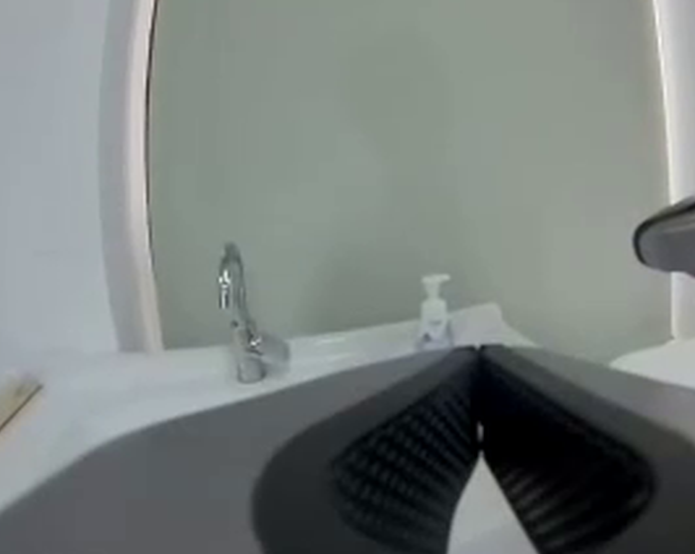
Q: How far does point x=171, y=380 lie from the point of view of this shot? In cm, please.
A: 75
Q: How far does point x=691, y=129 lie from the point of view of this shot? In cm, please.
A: 88
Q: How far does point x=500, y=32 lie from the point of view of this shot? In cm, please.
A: 84
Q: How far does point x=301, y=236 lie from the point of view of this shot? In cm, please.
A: 92
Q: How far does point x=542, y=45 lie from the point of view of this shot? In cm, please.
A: 85
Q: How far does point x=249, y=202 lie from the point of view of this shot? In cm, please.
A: 90
